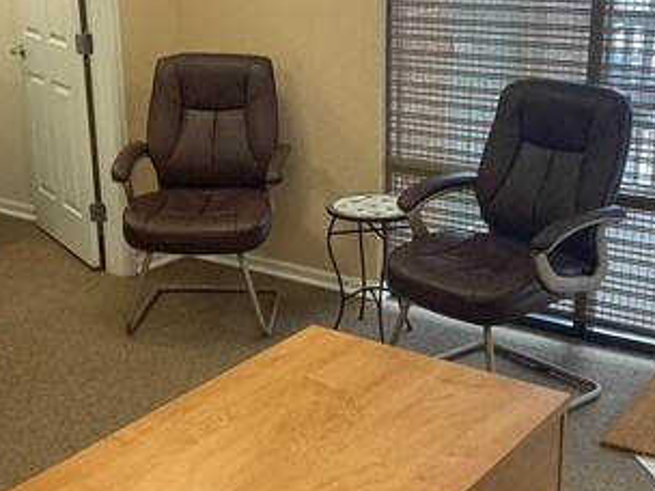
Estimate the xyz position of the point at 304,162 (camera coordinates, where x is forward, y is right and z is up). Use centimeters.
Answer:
(461, -10, 37)

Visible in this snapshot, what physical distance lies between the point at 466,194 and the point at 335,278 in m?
0.81

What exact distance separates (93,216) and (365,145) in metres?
1.36

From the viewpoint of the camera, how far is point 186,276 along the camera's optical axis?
4.78 metres

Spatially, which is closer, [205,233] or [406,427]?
[406,427]

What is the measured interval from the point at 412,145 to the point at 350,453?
2.68m

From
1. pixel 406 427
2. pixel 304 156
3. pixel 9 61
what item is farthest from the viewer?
pixel 9 61

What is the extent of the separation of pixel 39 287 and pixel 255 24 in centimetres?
153

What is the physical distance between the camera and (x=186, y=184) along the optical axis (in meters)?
4.40

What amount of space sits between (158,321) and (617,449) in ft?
6.30

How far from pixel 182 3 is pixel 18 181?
5.21 ft

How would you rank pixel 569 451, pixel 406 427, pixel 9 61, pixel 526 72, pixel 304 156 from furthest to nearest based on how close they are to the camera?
pixel 9 61
pixel 304 156
pixel 526 72
pixel 569 451
pixel 406 427

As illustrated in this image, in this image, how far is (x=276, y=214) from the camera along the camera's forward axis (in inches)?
189

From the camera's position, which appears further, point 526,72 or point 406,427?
point 526,72

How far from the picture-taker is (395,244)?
4.45 metres

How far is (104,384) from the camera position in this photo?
3.71 metres

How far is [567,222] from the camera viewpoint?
328 centimetres

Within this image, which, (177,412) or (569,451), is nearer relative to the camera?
(177,412)

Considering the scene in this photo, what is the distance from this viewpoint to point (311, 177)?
461cm

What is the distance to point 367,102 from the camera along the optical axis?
4305 millimetres

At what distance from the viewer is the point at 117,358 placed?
3.91m

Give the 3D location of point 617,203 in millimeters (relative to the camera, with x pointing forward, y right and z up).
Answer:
(3798, 1061, 155)

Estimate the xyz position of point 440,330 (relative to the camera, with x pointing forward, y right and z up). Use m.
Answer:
(4.14, 0.45, -0.34)
